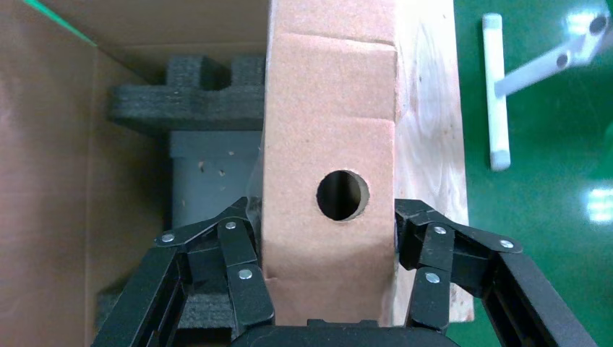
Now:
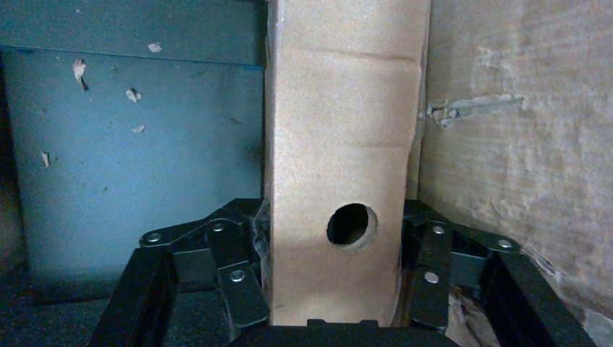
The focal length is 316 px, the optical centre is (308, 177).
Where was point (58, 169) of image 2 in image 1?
[187, 208]
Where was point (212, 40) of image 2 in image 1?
[258, 147]
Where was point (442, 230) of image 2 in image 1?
on the gripper
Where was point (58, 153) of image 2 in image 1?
[187, 200]
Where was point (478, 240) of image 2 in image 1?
on the gripper
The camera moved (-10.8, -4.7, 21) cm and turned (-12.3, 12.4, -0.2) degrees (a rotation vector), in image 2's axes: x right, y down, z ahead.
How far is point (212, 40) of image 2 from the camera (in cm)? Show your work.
Match in image 1: (258, 147)
Lens distortion: small
Without the rotation = (258, 147) rotated by (12.3, -12.4, 0.2) degrees = (180, 71)
Shift in x = 180 - 212 = -32 px
Pixels from centre = 180 - 308 = -128 px
Depth = (focal length * move right - pixels from centre * move ahead) / shift = (316 * (-10.8) - (-128) * 21) / (-32) = (-3412.8 - (-2688)) / (-32) = -724.8 / (-32) = 22.6 cm
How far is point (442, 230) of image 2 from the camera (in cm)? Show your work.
Match in image 1: it moves with the camera, so can't triangulate
Depth by eye ~ 11.5 cm
